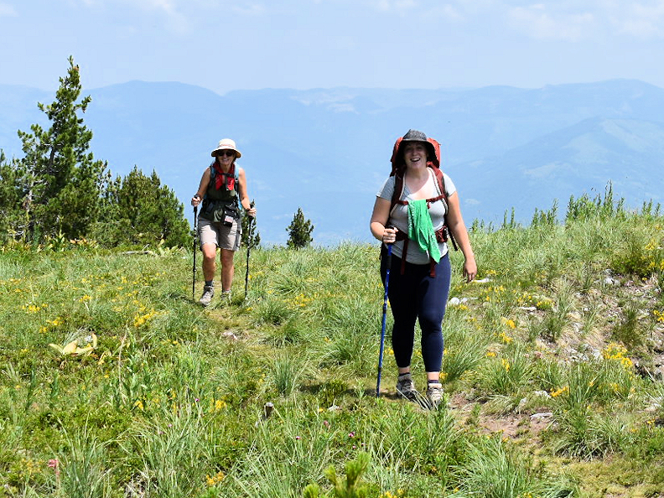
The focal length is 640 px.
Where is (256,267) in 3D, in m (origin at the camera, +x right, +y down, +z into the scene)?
(-1.62, 0.40, 14.09)

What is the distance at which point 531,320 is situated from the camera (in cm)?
959

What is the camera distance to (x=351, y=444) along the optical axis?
5.18 m

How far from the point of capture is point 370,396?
6.73 meters

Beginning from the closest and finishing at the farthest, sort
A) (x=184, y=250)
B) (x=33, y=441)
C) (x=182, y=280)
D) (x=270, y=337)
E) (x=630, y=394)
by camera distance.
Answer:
(x=33, y=441) < (x=630, y=394) < (x=270, y=337) < (x=182, y=280) < (x=184, y=250)

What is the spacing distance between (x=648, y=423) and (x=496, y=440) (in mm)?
1769

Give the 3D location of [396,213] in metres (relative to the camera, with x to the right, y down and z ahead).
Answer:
(0.65, -0.35, 6.27)

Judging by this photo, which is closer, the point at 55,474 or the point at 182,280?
the point at 55,474

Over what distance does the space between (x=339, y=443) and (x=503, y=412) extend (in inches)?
83.8

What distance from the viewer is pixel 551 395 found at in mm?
6748

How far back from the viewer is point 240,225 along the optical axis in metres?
10.6

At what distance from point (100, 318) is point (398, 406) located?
4921 mm

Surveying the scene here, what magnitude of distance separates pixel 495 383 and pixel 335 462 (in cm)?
266

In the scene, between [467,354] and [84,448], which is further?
[467,354]

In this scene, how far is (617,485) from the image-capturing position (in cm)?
482

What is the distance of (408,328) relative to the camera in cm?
654

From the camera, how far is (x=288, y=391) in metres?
6.83

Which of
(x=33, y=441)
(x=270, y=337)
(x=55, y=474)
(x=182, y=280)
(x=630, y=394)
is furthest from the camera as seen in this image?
(x=182, y=280)

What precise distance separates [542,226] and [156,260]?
30.9 ft

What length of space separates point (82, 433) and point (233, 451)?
1.38 metres

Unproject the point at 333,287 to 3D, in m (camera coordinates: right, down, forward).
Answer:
(0.04, 0.69, 11.51)

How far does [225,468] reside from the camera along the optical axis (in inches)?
196

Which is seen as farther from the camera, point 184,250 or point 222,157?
point 184,250
